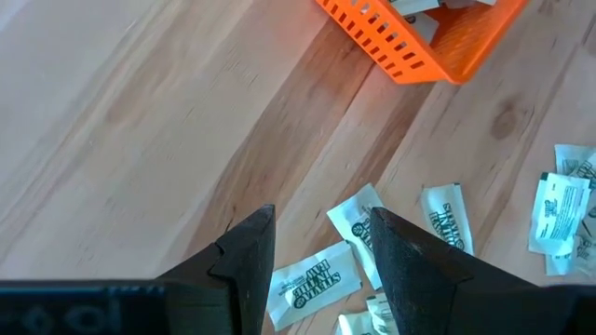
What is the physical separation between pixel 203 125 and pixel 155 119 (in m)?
0.027

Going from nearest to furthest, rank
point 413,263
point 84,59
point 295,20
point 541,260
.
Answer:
point 413,263, point 84,59, point 295,20, point 541,260

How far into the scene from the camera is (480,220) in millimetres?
221

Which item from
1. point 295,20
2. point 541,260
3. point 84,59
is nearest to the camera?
point 84,59

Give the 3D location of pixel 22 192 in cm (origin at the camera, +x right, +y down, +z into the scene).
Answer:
(-14.5, 1.1, 15.6)

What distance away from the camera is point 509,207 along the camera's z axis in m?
0.227

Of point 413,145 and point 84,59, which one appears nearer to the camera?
point 84,59

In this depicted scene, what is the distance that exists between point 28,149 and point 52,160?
1.2 cm

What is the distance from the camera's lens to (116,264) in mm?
165

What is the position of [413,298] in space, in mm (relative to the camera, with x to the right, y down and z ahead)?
(29, 32, 75)

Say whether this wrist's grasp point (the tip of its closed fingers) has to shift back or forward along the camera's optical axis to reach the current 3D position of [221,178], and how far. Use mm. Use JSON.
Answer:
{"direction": "forward", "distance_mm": 70}

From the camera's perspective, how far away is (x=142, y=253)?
0.168 meters

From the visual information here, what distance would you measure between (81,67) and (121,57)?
21 millimetres

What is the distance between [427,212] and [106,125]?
0.208 m

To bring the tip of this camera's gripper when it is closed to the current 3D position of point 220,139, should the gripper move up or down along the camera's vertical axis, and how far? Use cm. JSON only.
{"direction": "up", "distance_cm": 3.8}

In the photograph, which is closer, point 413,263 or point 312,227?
point 413,263

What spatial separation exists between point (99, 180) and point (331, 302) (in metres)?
0.154

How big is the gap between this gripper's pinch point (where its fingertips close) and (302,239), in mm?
84

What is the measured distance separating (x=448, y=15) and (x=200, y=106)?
7.29 inches

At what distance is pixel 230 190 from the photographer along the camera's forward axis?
181 mm

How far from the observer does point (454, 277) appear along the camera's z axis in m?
0.060

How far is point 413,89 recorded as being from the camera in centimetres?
21.2

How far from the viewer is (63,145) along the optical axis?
16.1cm

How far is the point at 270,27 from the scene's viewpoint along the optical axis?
0.190m

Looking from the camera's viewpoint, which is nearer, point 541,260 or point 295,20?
point 295,20

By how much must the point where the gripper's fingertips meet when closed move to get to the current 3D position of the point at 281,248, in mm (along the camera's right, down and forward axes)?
(-21, 29, 77)

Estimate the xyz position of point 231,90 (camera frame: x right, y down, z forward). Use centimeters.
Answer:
(-4.2, -4.9, 18.3)
